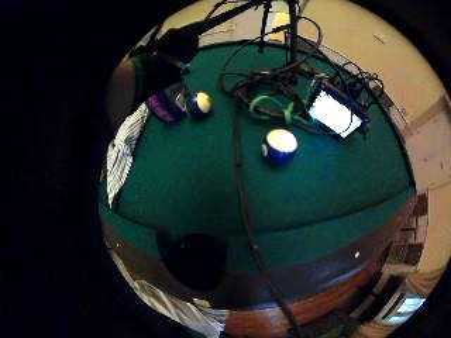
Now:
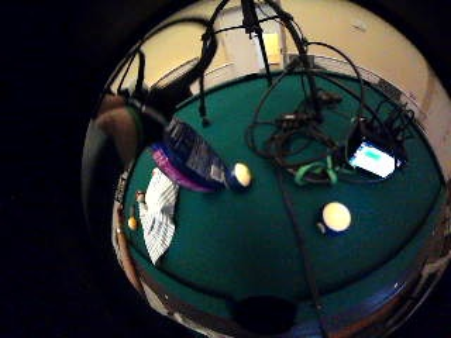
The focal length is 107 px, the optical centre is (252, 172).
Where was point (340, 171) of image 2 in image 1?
[298, 119]
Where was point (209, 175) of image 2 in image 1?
[174, 99]
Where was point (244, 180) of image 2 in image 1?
[203, 107]
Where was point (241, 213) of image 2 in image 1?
[194, 138]
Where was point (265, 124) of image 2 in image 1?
[241, 75]
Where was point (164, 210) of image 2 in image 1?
[126, 141]
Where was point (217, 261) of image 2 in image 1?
[163, 186]
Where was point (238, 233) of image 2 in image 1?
[188, 156]
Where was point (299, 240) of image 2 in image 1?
[244, 165]
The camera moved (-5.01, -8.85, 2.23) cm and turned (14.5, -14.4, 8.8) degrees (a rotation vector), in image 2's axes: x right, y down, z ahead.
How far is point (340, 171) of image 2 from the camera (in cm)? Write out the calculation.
Same point in image 1: (298, 119)
Lens distortion: too large to triangulate
Estimated depth ≈ 20.1 cm
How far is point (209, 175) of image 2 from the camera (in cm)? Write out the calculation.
Same point in image 1: (174, 99)
Lens distortion: too large to triangulate
Estimated depth ≈ 20.9 cm
